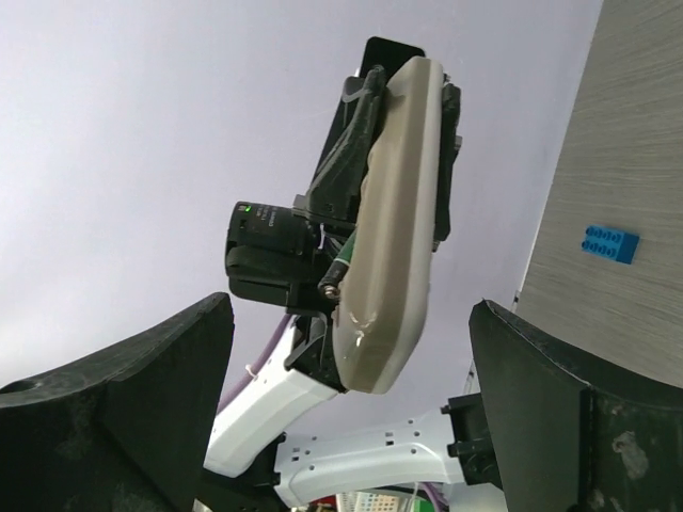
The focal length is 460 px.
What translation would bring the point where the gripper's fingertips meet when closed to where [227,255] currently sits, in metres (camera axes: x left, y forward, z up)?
(0.084, 0.186, 0.018)

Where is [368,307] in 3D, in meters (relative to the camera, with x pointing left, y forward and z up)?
(-0.007, 0.118, -0.013)

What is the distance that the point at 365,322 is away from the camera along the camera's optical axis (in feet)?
0.38

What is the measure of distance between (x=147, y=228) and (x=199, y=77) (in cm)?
24.0

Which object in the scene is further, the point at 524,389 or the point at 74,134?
the point at 74,134

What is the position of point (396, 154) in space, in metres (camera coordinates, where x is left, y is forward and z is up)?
(-0.018, 0.150, 0.033)

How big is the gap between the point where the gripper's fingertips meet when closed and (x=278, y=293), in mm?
204

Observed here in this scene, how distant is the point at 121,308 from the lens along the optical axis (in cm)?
73.6

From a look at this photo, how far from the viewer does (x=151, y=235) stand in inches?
28.37

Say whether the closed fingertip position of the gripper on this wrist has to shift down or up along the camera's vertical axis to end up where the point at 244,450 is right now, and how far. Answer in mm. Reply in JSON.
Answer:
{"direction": "down", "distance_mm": 169}

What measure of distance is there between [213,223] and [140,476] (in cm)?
66.2

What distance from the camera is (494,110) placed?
0.73 m

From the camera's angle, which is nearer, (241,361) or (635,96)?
(635,96)

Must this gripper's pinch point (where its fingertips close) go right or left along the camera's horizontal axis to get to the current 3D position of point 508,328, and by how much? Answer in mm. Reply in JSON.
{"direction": "right", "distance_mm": 39}

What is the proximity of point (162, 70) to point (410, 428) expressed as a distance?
0.60 metres

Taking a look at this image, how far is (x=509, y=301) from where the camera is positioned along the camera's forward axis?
0.73m

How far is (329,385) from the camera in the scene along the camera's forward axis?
37.8cm

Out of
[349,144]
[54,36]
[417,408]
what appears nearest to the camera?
[349,144]

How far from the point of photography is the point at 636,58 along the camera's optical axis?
540 mm

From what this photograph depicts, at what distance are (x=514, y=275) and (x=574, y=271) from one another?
160mm

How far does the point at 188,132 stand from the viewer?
700 millimetres

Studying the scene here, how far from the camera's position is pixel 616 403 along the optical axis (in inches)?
2.61

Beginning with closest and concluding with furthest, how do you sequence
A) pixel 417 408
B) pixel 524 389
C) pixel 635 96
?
pixel 524 389 → pixel 635 96 → pixel 417 408

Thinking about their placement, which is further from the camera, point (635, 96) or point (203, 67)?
point (203, 67)

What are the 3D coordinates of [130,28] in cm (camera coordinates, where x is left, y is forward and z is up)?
(30.1, 66.9, 32.6)

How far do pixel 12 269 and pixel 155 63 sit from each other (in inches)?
14.95

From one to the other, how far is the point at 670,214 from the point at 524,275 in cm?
27.2
